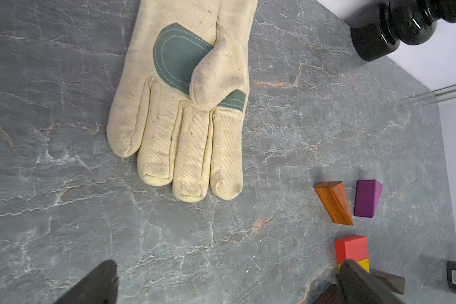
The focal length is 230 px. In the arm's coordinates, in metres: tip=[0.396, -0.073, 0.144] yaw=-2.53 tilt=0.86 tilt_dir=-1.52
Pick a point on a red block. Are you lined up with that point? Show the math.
Red block: at (351, 246)
Spot straight below the gripper: (146, 235)
Offset right in the picture ≈ 0.289 m
Offset up in the picture ≈ -0.033 m
Picture right, in the arm's axes = (cos(yaw), sin(yaw)) = (cos(-2.53), sin(-2.53)) = (-0.819, -0.574)
Picture up, in the arm's axes = (-sin(yaw), cos(yaw)) = (0.574, -0.819)
Move = offset right × picture right + offset up × picture up = 0.289 × (-0.819, -0.574) + (-0.033) × (0.574, -0.819) = (-0.256, -0.139) m
New position = tip + move = (0.396, -0.073) + (-0.256, -0.139) = (0.140, -0.212) m
Length of the move = √((-0.256)² + (-0.139)²) = 0.291 m
Lined up (within 0.02 m)? 0.291 ≥ 0.02, so no
